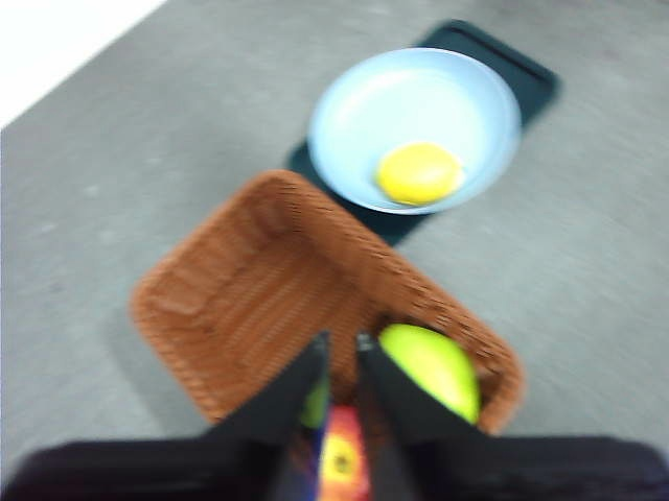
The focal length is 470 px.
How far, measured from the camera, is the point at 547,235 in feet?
1.43

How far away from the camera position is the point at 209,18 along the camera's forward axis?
0.66 metres

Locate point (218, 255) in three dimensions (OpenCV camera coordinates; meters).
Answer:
(-0.120, 0.004, 0.460)

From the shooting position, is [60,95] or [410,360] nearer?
[410,360]

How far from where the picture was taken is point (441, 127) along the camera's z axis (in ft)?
1.65

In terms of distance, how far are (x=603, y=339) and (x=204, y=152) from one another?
1.498ft

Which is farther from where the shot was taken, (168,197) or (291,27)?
(291,27)

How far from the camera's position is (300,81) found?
579 millimetres

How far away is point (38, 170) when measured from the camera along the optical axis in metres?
0.61

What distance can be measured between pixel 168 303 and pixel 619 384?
38.8 cm

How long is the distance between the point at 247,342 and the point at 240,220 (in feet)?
0.38

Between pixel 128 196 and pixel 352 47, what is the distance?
0.32 metres

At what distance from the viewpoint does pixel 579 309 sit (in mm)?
404

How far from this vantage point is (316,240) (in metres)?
0.46

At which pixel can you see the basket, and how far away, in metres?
[250,272], 0.473 metres

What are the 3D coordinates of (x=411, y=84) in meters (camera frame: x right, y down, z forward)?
(0.077, -0.188, 0.532)

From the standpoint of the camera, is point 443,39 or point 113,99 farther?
point 113,99

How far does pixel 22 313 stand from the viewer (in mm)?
523

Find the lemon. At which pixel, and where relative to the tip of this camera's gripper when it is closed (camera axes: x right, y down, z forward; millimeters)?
(419, 173), offset (69, -97, 292)
